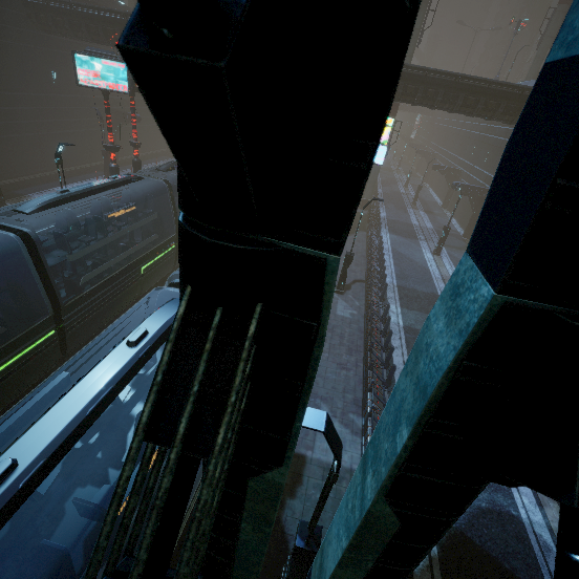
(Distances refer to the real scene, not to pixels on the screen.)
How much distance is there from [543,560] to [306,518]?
653cm

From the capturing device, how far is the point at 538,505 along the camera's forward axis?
1006cm

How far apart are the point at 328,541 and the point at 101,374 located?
4.53 m

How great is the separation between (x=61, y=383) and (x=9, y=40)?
32085 millimetres

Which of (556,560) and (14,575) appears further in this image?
(14,575)

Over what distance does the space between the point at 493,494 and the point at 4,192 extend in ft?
110

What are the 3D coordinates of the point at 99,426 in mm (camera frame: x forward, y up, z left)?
(6089, -2541, 3507)

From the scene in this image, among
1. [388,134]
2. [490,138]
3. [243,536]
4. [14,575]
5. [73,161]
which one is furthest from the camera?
[490,138]

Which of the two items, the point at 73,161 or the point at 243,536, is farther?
the point at 73,161

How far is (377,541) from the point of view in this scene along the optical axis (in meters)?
1.49

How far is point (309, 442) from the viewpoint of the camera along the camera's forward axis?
1072 cm

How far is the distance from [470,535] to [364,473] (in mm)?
10530

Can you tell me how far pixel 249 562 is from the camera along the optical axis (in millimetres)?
1841

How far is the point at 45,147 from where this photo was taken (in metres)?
30.0

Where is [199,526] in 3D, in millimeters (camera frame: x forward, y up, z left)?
(839, -615, 232)

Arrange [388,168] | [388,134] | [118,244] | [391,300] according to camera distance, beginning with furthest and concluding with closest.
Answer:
[388,168]
[388,134]
[391,300]
[118,244]

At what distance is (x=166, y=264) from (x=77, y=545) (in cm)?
1469

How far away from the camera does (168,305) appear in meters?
7.21

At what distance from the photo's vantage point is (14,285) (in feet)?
34.8

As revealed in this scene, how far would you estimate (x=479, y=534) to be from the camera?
898 cm

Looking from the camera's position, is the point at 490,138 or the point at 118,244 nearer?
the point at 118,244

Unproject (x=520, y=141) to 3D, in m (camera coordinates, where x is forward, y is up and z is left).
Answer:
(0.91, 0.39, -0.61)

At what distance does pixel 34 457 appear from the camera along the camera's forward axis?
13.0ft
